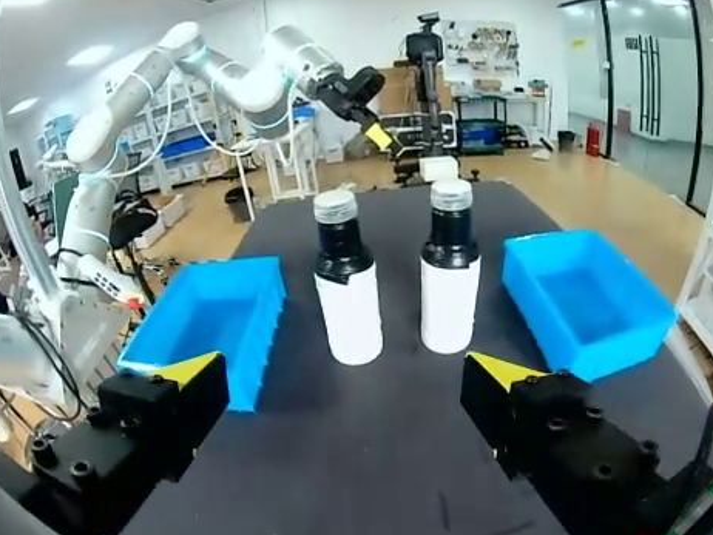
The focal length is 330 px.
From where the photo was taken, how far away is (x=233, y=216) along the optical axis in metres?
2.722

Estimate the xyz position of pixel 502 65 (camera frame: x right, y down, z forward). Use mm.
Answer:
(2025, -2759, 3546)

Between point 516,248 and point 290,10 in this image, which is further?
point 290,10

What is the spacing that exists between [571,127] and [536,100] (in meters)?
0.739

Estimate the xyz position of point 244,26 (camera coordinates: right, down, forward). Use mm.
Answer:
(-1545, -3244, 3359)

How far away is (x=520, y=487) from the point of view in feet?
0.709

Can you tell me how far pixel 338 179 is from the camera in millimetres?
3402

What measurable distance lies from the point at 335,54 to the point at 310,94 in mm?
3908

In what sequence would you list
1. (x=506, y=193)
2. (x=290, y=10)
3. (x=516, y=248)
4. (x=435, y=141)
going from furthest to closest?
(x=290, y=10) > (x=435, y=141) > (x=506, y=193) > (x=516, y=248)

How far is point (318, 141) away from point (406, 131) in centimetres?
130.2

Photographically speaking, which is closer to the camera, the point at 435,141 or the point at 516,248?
the point at 516,248

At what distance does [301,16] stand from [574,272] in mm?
4511

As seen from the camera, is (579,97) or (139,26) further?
(579,97)

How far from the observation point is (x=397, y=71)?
350.4cm

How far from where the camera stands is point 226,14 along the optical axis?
3.233 meters

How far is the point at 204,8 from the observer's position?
2.904 m

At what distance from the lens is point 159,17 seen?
2665mm

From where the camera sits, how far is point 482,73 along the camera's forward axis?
11.962 ft

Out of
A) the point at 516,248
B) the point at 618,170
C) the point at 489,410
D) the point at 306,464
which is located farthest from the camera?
the point at 618,170

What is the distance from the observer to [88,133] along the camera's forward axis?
0.499 metres

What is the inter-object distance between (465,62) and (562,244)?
4.325 m

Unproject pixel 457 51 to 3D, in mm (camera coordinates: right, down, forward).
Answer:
(1358, -2866, 3515)

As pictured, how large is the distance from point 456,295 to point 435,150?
2.566 m
